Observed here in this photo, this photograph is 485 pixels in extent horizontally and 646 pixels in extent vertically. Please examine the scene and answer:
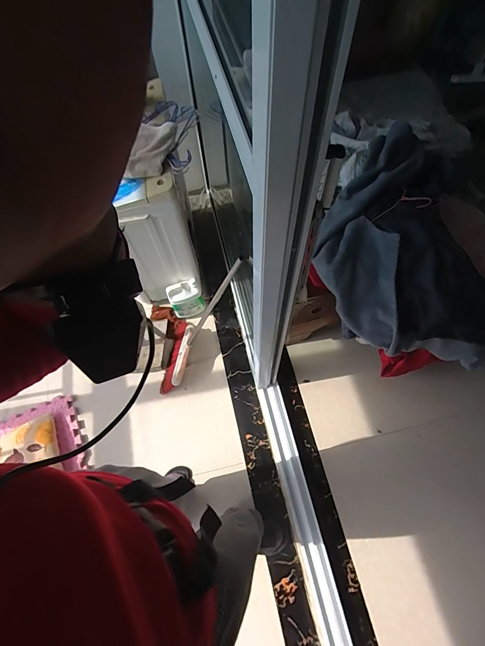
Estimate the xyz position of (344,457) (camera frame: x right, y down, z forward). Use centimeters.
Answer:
(42.9, 56.3, 140.8)

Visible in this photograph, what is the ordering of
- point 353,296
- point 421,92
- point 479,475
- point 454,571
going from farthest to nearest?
point 421,92 → point 479,475 → point 454,571 → point 353,296

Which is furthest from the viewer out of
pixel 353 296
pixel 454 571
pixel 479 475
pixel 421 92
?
pixel 421 92

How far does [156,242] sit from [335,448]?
1.125 meters

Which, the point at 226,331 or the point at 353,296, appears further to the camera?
the point at 226,331

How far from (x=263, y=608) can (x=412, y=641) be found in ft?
1.701

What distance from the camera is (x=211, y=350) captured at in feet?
5.389

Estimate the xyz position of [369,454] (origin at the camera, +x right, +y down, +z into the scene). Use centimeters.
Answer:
(53.5, 55.5, 141.1)

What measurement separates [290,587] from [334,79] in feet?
4.861

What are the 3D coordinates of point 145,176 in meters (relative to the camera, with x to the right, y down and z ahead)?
(-0.322, -0.484, 1.109)

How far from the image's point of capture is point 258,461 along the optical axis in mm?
1404

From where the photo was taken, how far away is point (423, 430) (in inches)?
56.29

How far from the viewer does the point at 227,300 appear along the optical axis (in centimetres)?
174.6

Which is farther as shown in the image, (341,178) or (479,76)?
(479,76)

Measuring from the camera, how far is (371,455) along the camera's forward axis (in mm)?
1408

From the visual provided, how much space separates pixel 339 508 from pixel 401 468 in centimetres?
30.9

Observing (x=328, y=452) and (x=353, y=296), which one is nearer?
(x=353, y=296)

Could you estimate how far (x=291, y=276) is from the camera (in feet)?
2.325

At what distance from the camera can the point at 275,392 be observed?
4.879 ft

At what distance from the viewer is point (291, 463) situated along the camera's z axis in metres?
1.365

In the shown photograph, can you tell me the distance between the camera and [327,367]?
5.099ft

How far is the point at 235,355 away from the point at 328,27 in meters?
1.391

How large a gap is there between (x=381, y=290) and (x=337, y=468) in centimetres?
77.6
